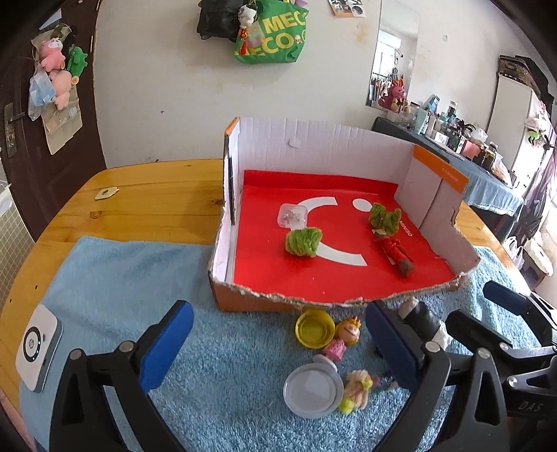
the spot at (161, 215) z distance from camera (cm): 26.3
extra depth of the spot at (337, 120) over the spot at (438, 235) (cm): 88.9
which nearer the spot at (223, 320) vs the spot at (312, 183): spot at (223, 320)
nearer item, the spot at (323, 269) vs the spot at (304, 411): spot at (304, 411)
